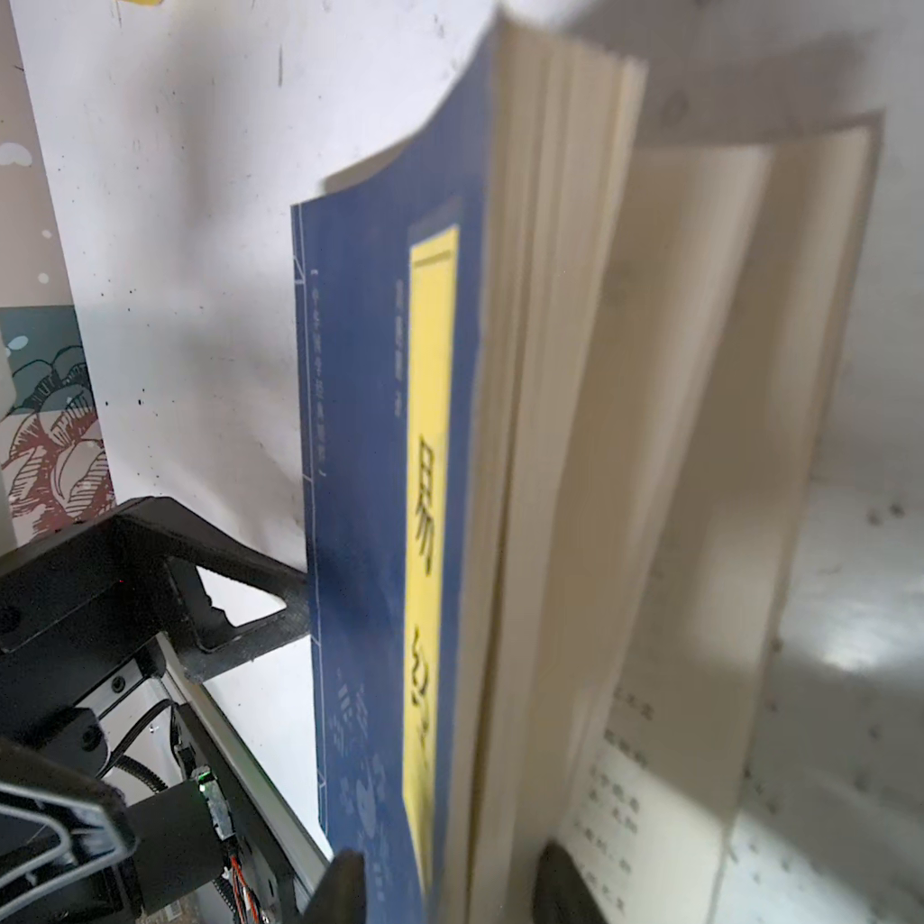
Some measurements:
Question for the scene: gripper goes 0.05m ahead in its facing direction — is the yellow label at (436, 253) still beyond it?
No.

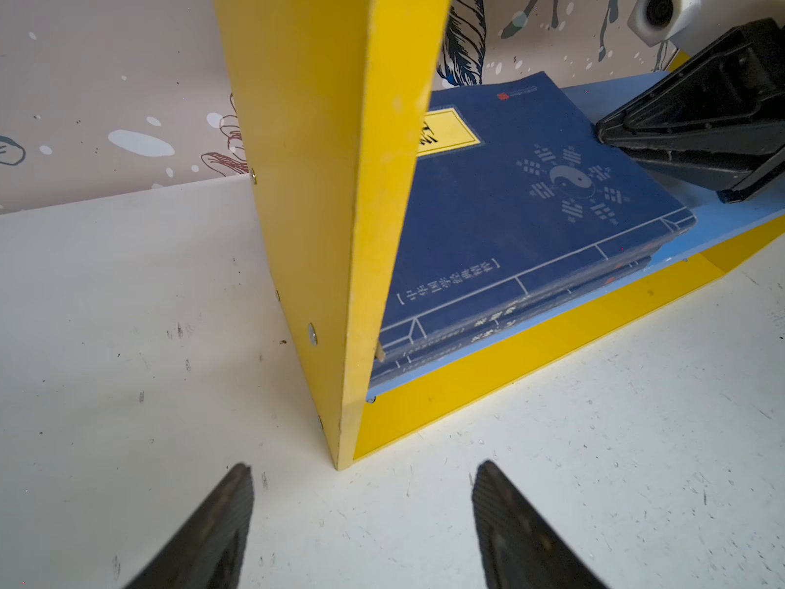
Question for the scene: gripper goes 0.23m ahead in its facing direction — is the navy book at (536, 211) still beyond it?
No.

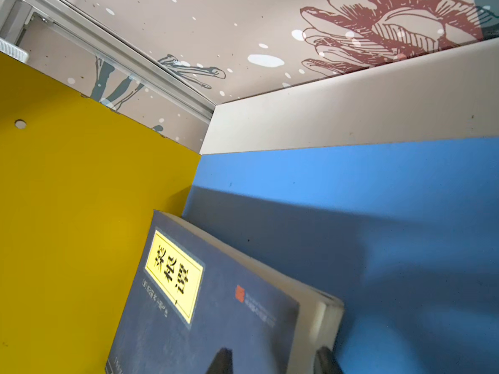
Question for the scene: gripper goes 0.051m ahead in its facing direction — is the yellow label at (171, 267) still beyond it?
Yes.

